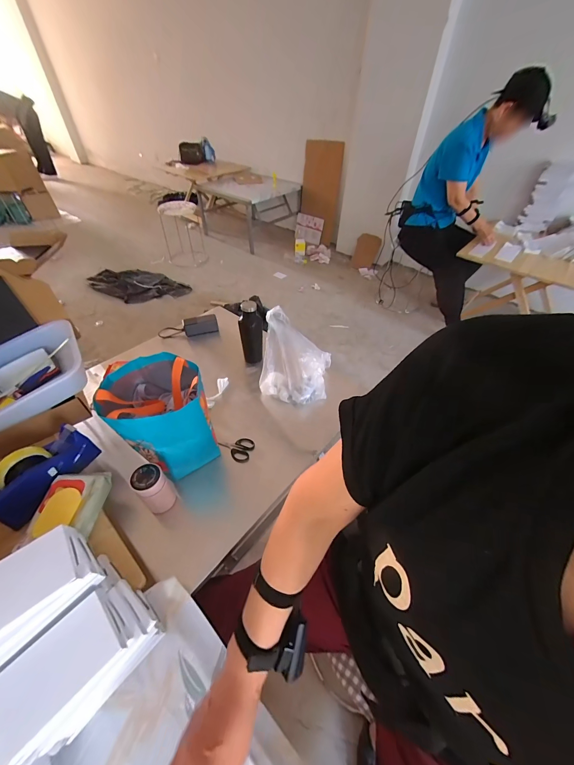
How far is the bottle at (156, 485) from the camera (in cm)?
62.6
